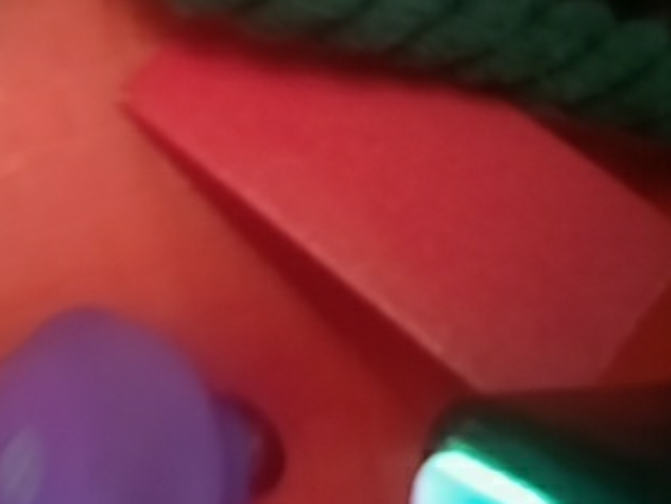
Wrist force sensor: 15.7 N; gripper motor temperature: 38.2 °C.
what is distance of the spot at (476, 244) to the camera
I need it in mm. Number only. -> 81
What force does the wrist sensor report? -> 15.7 N
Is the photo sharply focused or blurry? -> Blurry
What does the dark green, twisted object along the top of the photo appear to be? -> A rope
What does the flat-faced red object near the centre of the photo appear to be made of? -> Possibly painted wood or foam
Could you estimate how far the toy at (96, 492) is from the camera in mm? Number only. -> 60
